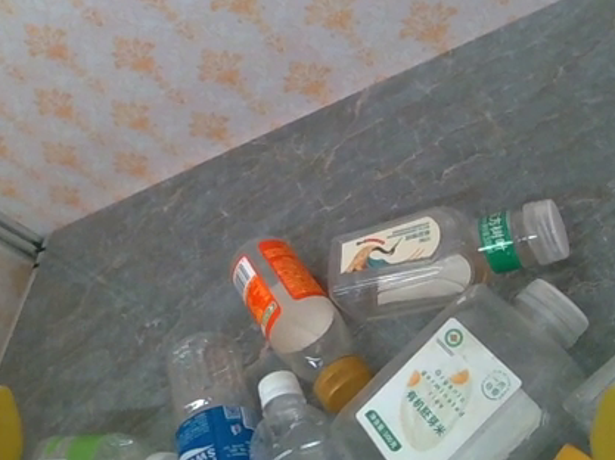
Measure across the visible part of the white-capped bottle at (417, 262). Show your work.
True size ≈ 16.1 cm
Opposite edges: (330, 289), (562, 220)
Size in pixels = √((562 - 330)² + (289 - 220)²) = 242 px
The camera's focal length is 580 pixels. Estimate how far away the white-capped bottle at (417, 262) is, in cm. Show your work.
Depth = focal length × true size / size in pixels = 580 × 16.1 / 242 = 38.6 cm
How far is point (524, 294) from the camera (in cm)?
34.4
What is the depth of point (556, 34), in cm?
50.4
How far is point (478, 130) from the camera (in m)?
0.494
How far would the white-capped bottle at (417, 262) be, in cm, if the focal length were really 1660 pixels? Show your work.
Depth = focal length × true size / size in pixels = 1660 × 16.1 / 242 = 110.4 cm
